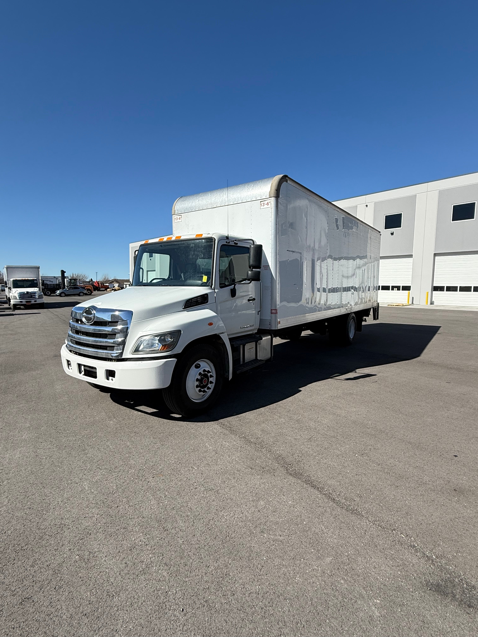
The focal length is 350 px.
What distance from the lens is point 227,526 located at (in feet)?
8.53

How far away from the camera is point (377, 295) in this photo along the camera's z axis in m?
12.8

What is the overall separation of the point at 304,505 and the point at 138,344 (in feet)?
8.33

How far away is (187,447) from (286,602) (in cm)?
205

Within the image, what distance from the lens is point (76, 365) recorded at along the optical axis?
15.2 feet

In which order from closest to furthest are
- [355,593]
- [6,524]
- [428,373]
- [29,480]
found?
1. [355,593]
2. [6,524]
3. [29,480]
4. [428,373]

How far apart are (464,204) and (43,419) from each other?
29269mm

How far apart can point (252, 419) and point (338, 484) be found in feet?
5.48

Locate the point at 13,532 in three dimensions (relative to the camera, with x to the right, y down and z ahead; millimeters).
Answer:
(-1644, 1562, 2543)

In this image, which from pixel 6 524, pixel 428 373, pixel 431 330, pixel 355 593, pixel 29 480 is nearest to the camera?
pixel 355 593

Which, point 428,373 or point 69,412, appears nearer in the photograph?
point 69,412

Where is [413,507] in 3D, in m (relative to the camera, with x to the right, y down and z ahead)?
(1.40, 1.52, 2.81)

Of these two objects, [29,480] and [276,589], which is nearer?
[276,589]

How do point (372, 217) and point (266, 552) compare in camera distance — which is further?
point (372, 217)

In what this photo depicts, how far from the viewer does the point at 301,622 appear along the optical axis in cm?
185

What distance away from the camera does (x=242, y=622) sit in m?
1.85

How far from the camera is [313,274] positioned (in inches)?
288

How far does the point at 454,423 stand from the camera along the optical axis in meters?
4.52

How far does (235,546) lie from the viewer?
240 centimetres

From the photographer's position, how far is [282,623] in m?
1.84

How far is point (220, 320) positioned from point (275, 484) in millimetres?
2450

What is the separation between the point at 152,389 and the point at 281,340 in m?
7.66

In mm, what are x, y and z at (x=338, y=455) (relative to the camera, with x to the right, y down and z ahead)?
(1039, 1434, 3664)
